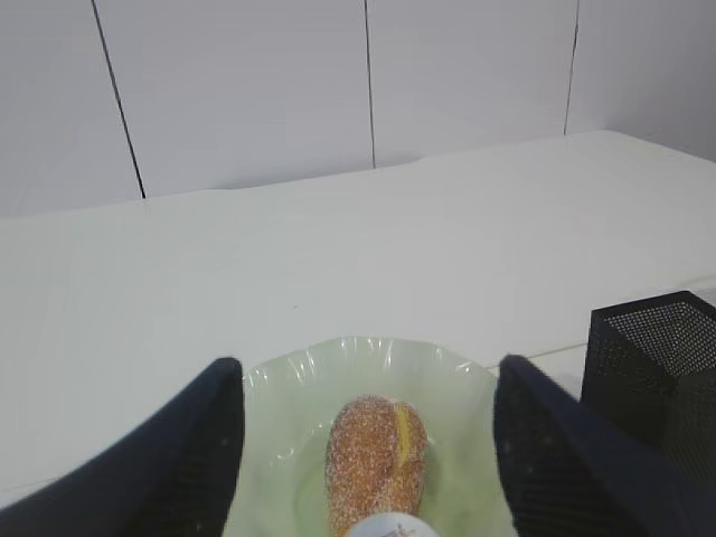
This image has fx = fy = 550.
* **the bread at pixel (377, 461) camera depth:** 31 cm
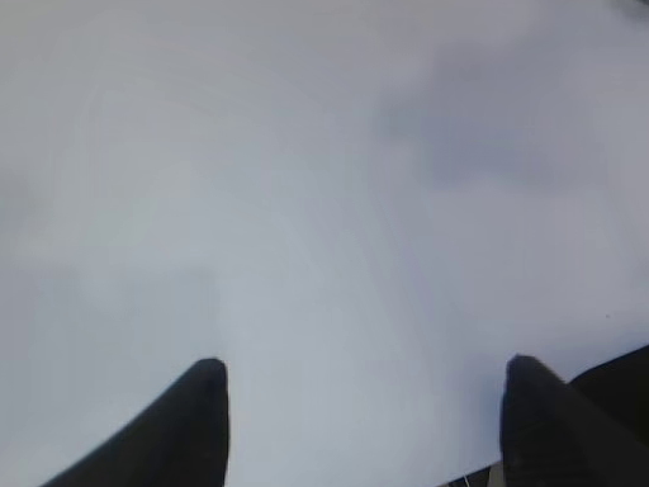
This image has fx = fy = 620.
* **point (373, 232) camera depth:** 32 cm
